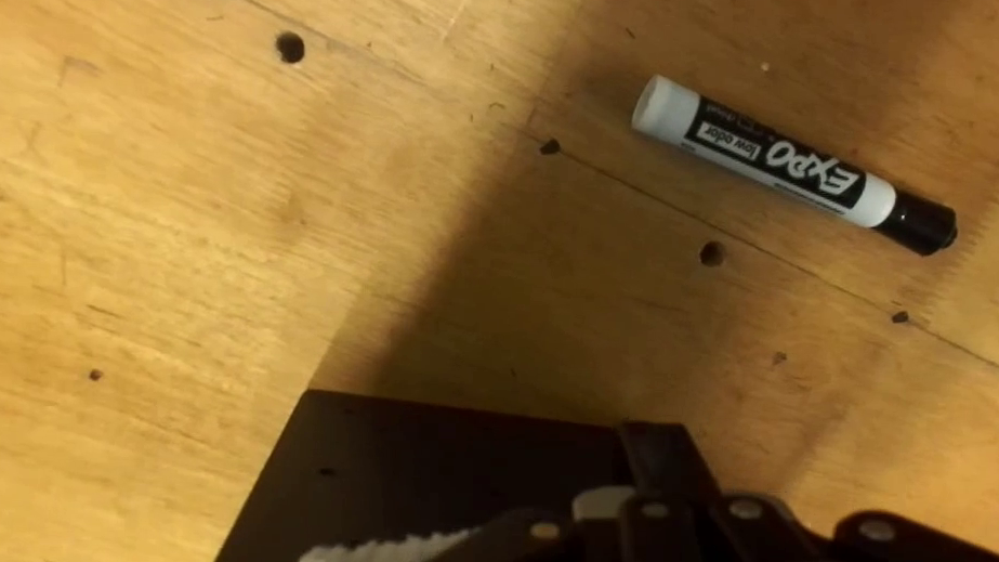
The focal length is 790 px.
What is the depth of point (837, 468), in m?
0.316
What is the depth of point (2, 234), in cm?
26.7
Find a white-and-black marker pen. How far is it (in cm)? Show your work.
Pixel: (678, 117)
Edge pixels: (639, 98), (953, 242)
Span in the image = sqrt((953 - 639)^2 + (242 - 98)^2) = 345 px
Actual span: about 12.1 cm
Depth = focal length * actual span / span in the image = 790 * 12.1 / 345 = 27.7 cm
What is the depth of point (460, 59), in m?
0.259
